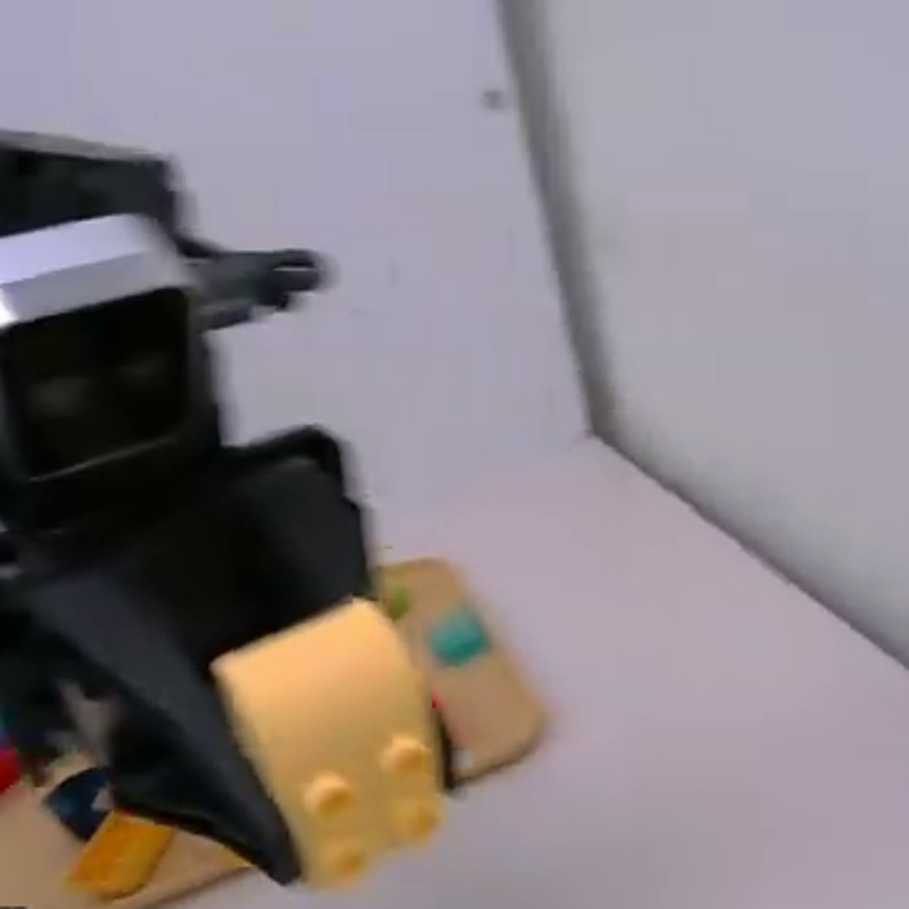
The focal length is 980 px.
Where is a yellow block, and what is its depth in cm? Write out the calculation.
Pixel: (326, 699)
Edge pixels: (293, 630), (395, 845)
Apparent size = sqrt((395 - 293)**2 + (845 - 630)**2) = 238 px
Actual size ~ 4.5 cm
Depth = focal length * actual size / apparent size = 980 * 4.5 / 238 = 18.5 cm
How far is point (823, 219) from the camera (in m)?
0.524
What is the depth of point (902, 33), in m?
0.423
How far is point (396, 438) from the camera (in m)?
0.870
